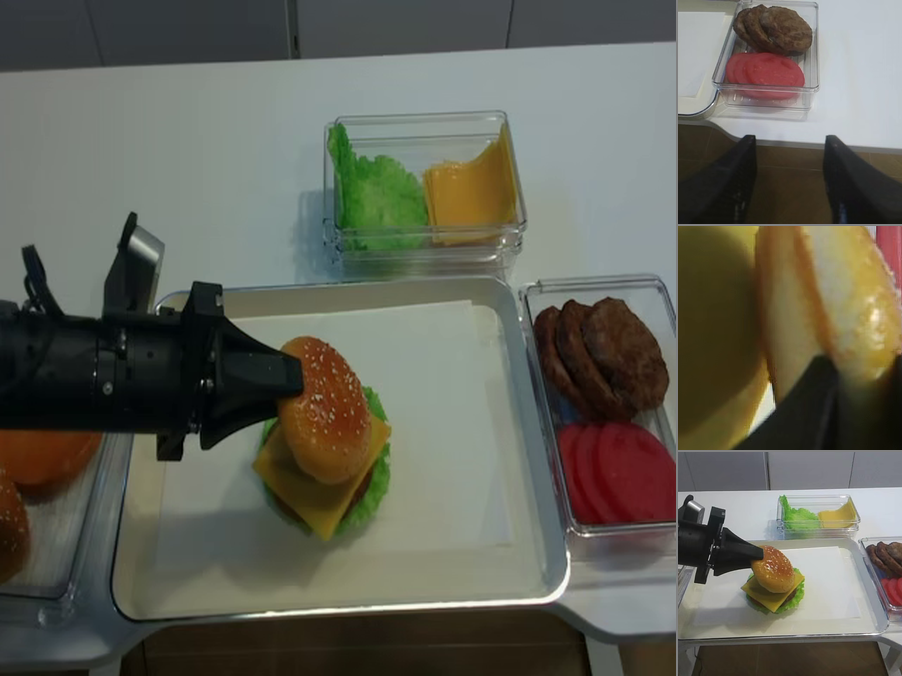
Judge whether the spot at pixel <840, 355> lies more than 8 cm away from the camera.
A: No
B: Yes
B
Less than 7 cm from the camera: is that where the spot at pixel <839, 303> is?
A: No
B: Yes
A
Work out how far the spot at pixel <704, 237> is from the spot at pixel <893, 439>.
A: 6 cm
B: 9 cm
B
